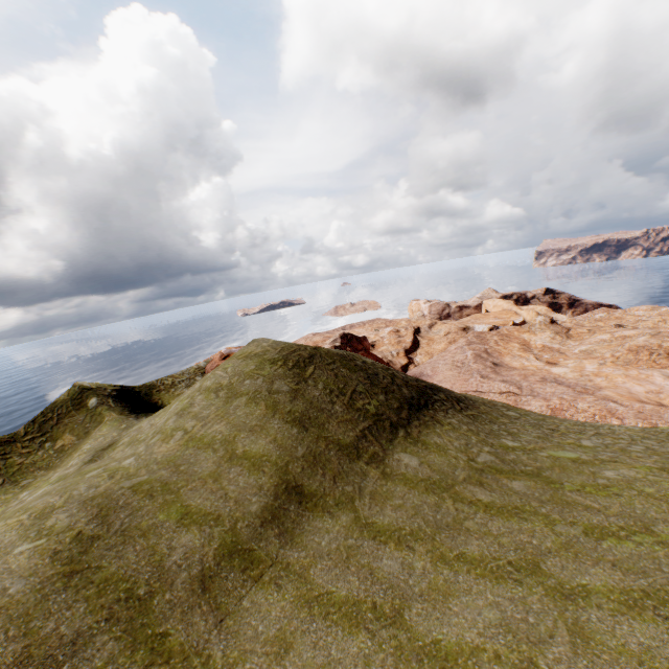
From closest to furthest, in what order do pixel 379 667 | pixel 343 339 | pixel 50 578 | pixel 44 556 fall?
pixel 379 667 < pixel 50 578 < pixel 44 556 < pixel 343 339

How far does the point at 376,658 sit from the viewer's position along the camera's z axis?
768cm

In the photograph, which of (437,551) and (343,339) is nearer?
(437,551)

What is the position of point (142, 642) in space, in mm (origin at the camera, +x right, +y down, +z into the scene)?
(-4744, 7614, 8273)

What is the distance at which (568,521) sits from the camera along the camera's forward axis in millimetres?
11461

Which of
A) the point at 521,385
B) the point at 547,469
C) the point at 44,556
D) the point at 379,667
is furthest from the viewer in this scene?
the point at 521,385

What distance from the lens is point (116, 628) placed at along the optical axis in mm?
8484

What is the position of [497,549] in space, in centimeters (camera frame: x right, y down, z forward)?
(509, 672, 1047)

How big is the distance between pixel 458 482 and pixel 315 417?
23.2 feet

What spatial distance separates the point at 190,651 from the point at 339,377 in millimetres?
13391

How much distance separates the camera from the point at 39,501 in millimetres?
13438

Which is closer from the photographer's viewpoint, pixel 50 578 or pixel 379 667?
pixel 379 667

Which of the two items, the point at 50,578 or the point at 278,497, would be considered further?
the point at 278,497

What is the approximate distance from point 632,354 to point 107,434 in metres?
51.2

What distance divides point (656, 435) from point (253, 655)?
25322 millimetres

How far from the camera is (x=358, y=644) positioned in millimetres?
8008

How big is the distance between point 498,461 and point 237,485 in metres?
12.0

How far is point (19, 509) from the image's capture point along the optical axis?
1355 cm

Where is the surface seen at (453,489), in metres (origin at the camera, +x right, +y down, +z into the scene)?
(4.84, 6.33, 13.63)

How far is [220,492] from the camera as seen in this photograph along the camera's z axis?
13.0m

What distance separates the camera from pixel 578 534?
10703mm

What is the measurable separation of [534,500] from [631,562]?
3.55m

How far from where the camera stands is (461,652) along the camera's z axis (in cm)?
752
